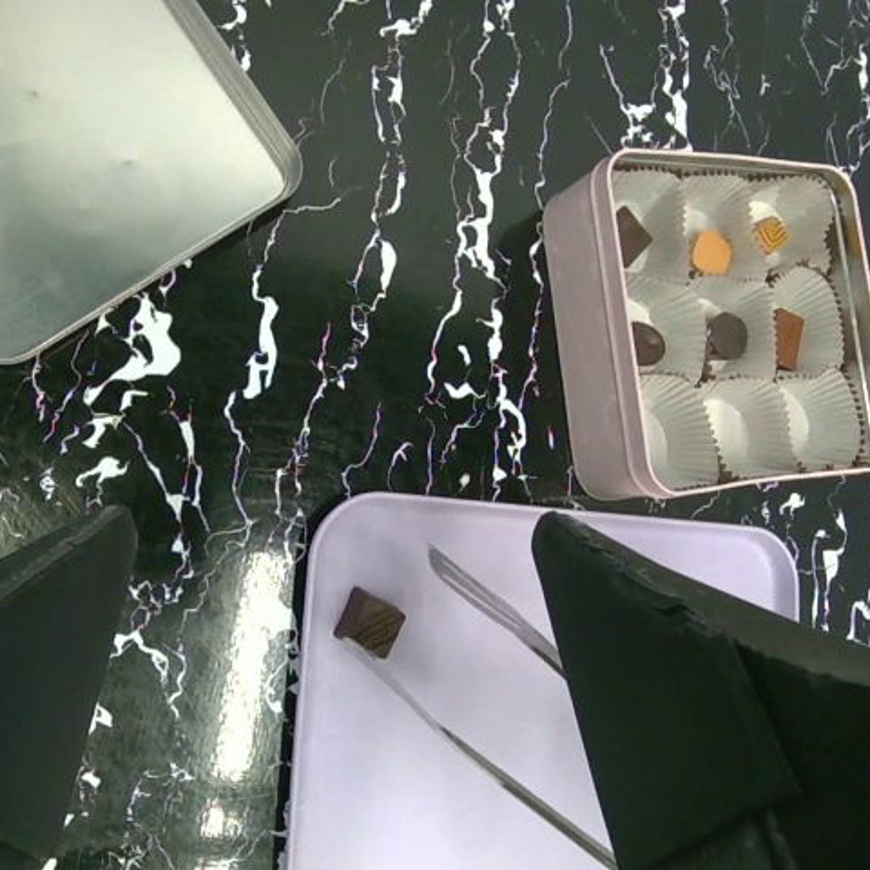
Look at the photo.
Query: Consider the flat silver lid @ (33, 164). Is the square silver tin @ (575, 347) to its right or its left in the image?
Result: right
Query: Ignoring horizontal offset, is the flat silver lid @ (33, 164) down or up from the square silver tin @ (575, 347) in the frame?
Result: up
